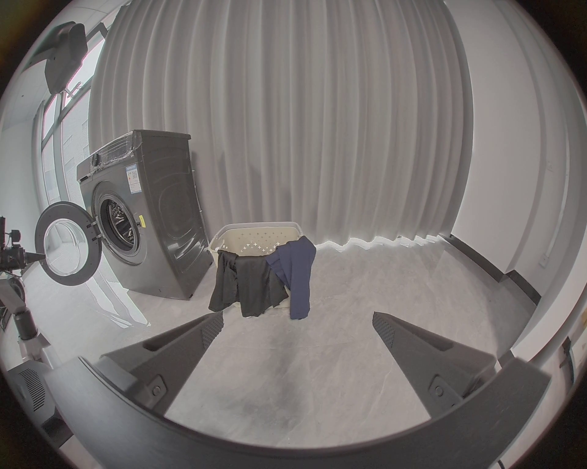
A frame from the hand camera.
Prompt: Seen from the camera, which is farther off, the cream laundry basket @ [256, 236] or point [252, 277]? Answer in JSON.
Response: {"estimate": "cream laundry basket @ [256, 236]"}

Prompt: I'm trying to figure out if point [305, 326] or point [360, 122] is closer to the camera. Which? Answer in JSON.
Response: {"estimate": "point [305, 326]"}

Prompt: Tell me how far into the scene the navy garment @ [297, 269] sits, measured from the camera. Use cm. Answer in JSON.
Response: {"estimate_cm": 57.3}

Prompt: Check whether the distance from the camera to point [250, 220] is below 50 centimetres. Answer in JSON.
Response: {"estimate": false}

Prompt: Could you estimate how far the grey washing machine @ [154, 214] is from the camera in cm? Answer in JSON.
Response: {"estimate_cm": 53.0}

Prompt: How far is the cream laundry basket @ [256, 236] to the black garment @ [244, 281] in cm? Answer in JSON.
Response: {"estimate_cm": 29.5}

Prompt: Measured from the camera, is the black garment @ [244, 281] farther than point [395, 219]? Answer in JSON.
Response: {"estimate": false}

